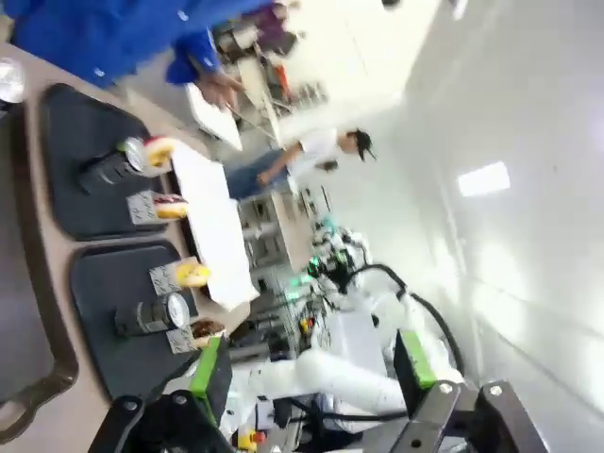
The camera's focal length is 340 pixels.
| sensor-to-pixel (177, 180) distance | 757 mm |
| pixel (197, 329) depth (from camera) | 598 mm |
| pixel (401, 49) depth beyond pixel (11, 177) | 3555 mm |
| pixel (142, 159) compared to pixel (307, 50), nearer | pixel (142, 159) |
| depth reading for pixel (447, 39) | 3262 mm |
